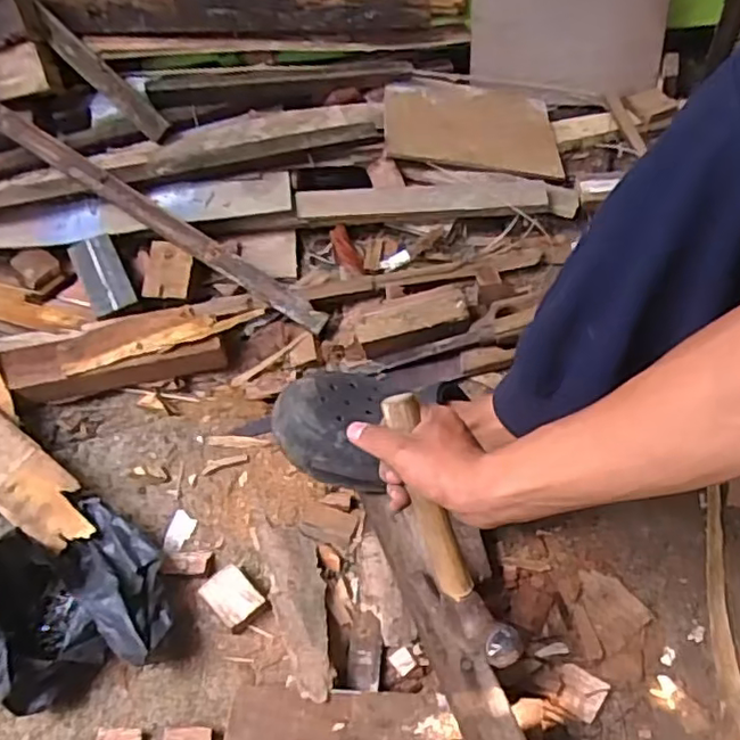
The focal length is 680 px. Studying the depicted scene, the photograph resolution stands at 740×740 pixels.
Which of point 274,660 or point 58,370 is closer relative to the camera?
point 274,660

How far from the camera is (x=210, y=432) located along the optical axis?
0.817m

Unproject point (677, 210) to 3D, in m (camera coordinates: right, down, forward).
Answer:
(0.169, -0.087, 0.359)

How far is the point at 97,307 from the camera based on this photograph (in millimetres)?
897

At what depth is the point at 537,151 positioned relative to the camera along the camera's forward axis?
1042mm

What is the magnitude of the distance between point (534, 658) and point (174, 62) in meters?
0.918

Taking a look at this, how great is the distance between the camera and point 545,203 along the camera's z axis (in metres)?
0.953

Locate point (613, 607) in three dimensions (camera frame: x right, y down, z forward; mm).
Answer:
(251, 244, 661)

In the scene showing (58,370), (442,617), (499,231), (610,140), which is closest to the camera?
(442,617)

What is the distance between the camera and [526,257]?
926 millimetres

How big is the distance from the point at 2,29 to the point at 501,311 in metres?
0.726

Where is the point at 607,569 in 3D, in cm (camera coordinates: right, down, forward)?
(25.2, 21.1, 68.3)

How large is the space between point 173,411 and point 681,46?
1031mm

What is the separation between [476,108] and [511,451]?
0.763 m

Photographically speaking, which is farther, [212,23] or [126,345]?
[212,23]

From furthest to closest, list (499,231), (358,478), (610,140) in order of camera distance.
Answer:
(610,140)
(499,231)
(358,478)

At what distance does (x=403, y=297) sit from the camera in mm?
885

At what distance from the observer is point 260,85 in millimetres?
1025

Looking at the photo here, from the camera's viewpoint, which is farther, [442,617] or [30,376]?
[30,376]

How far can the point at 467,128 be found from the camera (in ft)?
3.367

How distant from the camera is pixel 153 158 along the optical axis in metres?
0.967

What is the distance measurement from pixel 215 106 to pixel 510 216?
1.472 ft

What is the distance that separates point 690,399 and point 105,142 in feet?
2.979
